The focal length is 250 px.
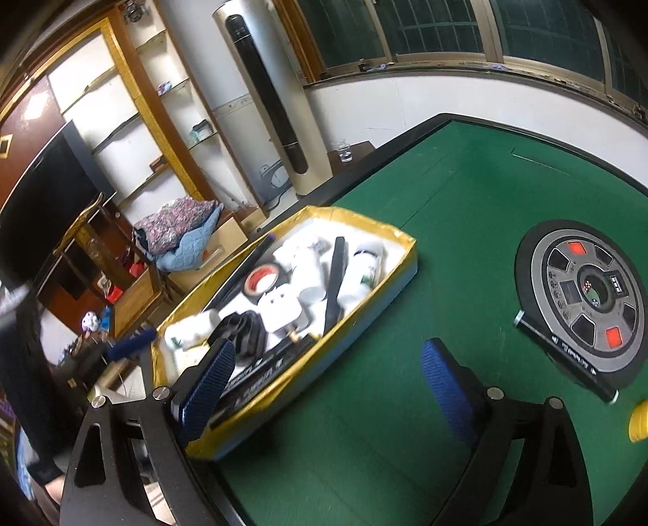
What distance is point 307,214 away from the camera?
0.339 metres

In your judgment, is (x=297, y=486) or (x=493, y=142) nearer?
(x=297, y=486)

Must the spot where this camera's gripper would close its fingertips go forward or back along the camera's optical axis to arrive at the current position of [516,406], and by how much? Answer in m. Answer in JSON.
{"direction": "back", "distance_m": 0.072}

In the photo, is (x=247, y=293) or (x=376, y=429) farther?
(x=247, y=293)

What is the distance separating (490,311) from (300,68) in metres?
1.996

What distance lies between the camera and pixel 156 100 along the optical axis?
3.356 ft

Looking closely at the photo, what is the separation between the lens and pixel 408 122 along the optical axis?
125.7 centimetres

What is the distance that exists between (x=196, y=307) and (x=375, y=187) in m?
0.326

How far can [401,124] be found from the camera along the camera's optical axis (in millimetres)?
1301

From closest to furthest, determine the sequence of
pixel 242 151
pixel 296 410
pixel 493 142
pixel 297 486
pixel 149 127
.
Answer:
pixel 297 486 < pixel 296 410 < pixel 493 142 < pixel 149 127 < pixel 242 151

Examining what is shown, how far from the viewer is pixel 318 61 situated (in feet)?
4.383

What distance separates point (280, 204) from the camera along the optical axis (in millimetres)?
2028

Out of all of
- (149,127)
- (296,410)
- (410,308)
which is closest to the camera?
(296,410)

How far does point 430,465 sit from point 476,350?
0.344ft

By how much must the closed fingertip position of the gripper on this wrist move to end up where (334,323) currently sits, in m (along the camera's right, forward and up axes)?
(0.007, 0.081, -0.006)

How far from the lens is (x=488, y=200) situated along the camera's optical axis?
0.290 m

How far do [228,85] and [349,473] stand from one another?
214.3cm

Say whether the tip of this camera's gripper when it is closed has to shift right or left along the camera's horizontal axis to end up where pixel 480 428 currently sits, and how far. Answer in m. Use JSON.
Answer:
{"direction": "right", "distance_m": 0.050}

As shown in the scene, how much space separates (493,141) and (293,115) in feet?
4.700

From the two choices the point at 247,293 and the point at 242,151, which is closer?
the point at 247,293

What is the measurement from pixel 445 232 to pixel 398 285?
113 mm

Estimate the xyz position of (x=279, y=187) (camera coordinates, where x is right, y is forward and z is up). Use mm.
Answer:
(-408, 2089, 767)

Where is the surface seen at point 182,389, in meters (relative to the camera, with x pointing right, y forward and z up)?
(-0.053, 0.073, -0.042)

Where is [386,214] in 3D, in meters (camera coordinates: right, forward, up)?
(0.085, 0.335, 0.084)

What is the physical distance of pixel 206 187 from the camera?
1.582m

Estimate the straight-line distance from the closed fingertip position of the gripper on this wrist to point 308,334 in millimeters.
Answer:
82

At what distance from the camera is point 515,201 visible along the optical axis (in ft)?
0.893
